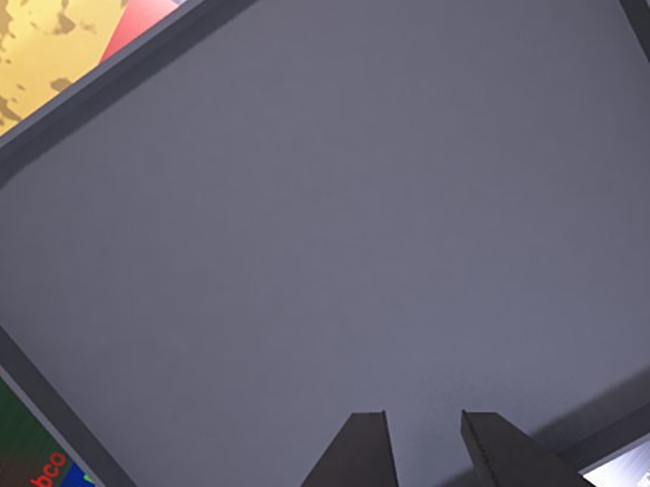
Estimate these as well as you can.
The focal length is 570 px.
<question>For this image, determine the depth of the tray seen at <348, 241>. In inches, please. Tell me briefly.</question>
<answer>Maybe 9 inches.</answer>
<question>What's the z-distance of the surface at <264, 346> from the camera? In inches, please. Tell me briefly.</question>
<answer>Close to 9 inches.</answer>
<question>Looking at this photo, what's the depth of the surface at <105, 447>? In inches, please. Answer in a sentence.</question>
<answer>It's 10 inches away.</answer>
